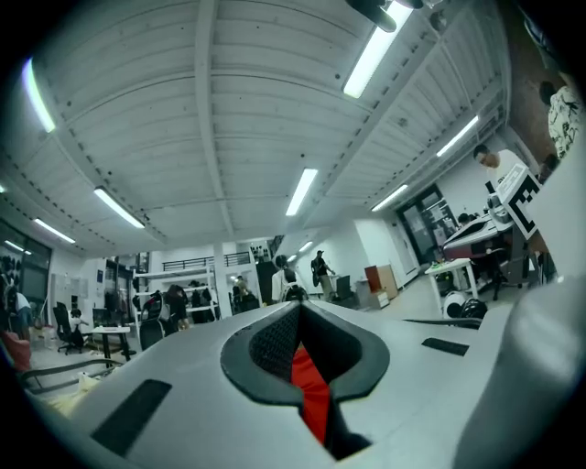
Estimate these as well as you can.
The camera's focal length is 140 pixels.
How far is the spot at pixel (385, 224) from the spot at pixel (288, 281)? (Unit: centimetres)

399.5

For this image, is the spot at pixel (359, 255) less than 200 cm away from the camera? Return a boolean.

false

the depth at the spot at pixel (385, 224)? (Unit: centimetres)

413.5

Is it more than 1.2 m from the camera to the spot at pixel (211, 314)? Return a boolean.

true

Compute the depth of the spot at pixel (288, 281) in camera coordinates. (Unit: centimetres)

170.1

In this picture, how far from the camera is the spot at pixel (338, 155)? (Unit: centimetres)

208.2

